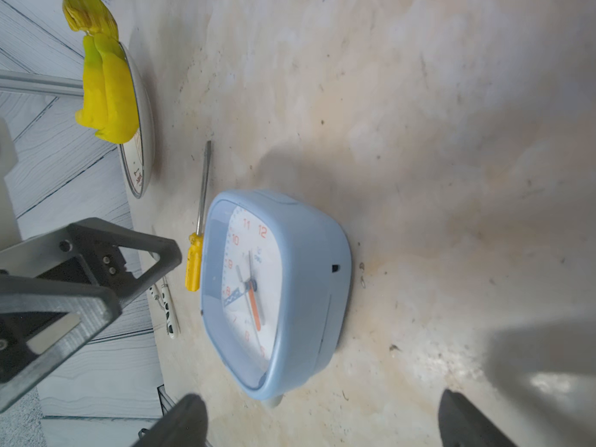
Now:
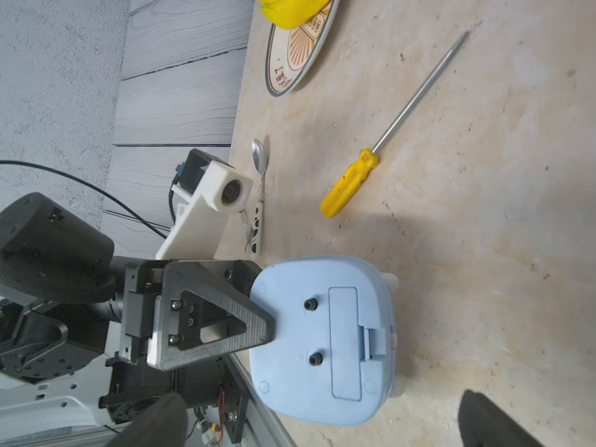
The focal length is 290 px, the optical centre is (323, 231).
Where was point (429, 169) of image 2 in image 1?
hidden
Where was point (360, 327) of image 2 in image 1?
moved
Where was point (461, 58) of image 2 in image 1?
[213, 157]
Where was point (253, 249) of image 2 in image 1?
[170, 331]
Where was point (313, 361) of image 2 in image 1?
hidden
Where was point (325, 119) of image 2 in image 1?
[174, 209]
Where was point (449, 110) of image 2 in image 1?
hidden
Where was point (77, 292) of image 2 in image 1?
moved
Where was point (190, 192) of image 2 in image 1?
moved
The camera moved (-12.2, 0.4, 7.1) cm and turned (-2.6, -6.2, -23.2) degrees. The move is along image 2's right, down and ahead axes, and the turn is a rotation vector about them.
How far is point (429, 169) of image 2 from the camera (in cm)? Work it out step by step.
Same point in image 1: hidden, so can't triangulate
Depth by eye: about 19.2 cm
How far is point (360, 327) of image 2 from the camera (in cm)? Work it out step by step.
Same point in image 1: it moved, so can't triangulate
Depth by eye: about 15.5 cm
